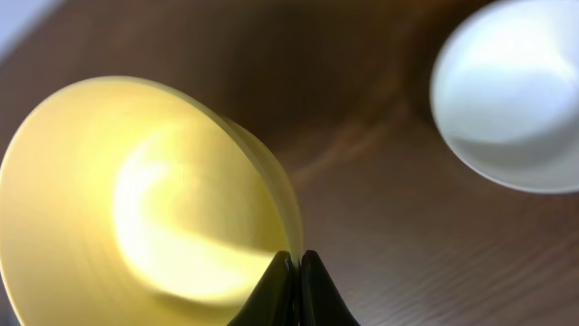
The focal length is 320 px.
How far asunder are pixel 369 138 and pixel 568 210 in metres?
0.145

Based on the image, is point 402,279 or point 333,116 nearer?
point 402,279

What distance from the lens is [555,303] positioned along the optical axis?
211 millimetres

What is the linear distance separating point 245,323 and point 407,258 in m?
0.211

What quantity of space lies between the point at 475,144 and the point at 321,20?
16.3 centimetres

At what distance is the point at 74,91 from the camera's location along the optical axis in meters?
0.119

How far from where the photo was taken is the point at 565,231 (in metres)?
0.213

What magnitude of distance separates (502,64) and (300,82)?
15.6 cm

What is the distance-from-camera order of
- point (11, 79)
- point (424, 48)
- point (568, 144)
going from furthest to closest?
point (11, 79) → point (424, 48) → point (568, 144)

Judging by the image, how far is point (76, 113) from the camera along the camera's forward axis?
0.126 metres

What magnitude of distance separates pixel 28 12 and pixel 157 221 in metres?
0.366

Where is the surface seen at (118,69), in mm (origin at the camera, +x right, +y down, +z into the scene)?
(-183, -100, 339)

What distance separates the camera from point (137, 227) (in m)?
0.155

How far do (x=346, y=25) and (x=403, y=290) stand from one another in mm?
221

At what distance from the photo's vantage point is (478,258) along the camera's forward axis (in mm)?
227

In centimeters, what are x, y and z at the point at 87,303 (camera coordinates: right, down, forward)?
(-9.0, 6.2, 14.0)

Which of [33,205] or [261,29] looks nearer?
[33,205]

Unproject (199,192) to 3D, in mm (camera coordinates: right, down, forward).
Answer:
(-40, 13, 144)

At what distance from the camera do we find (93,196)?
14.9 cm

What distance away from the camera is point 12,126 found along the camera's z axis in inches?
14.86

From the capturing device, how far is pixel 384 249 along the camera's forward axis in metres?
0.246

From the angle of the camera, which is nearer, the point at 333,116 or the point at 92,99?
the point at 92,99

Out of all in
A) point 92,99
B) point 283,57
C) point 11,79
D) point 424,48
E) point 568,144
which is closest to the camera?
point 92,99
